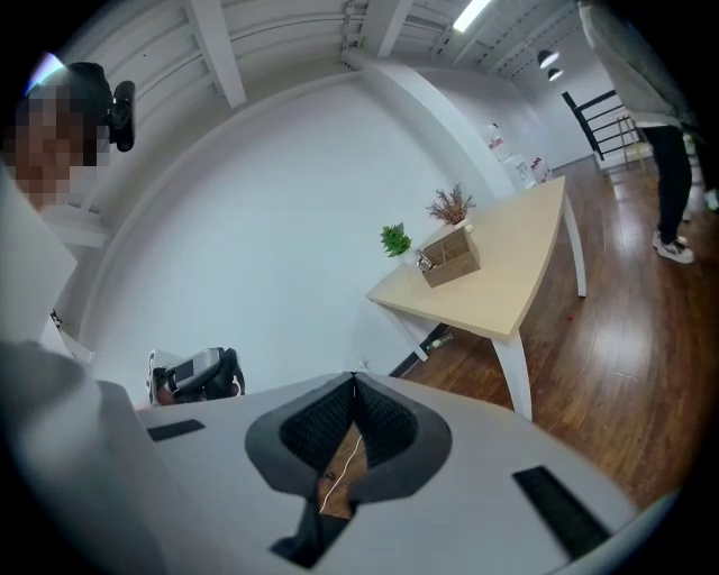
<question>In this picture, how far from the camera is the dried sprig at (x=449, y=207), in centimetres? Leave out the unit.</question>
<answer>73.9</answer>
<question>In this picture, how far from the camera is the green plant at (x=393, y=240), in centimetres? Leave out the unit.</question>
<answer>102.5</answer>
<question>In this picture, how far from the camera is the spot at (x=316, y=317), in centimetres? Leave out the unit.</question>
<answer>117.6</answer>
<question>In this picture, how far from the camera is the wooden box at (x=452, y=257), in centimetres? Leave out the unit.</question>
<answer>55.9</answer>
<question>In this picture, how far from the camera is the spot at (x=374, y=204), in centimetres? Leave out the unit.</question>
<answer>123.2</answer>
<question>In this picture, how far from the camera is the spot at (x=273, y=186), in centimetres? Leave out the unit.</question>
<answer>106.9</answer>
